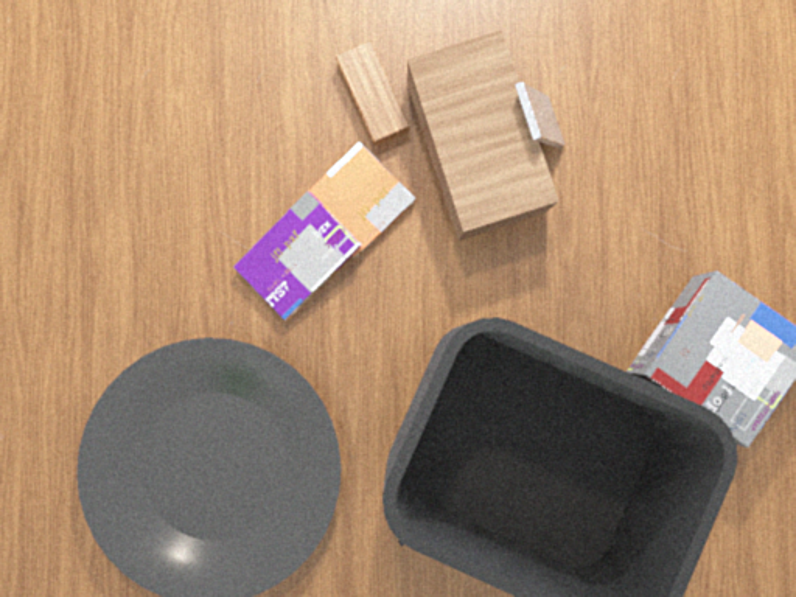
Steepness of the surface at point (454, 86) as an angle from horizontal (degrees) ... 0
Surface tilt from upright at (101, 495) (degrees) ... 63
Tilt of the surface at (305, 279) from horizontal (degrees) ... 9
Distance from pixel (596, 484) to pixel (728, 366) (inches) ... 5
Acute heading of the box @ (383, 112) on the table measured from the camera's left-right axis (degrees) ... 66
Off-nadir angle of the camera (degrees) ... 3
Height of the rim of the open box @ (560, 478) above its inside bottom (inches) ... 6
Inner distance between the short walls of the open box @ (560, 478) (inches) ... 7
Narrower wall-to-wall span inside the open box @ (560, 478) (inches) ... 5
